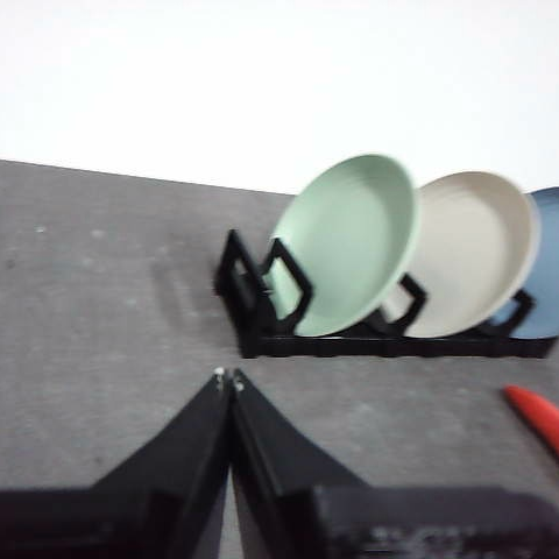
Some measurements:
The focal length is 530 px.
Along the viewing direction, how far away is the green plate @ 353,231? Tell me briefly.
The green plate @ 353,231 is at a depth of 22in.
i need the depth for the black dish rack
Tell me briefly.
Seen from the camera, the black dish rack lies at a depth of 21in.
